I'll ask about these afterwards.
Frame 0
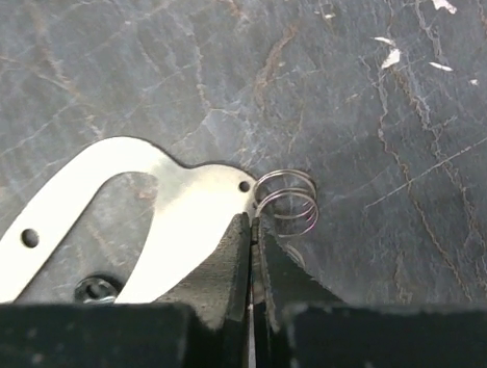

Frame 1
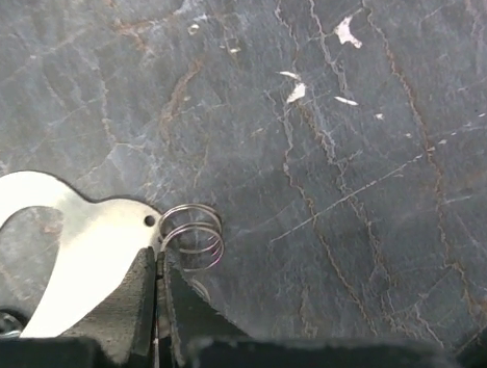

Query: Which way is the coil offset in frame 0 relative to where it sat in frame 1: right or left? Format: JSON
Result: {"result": "right"}
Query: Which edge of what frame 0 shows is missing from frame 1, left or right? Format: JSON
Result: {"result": "left"}
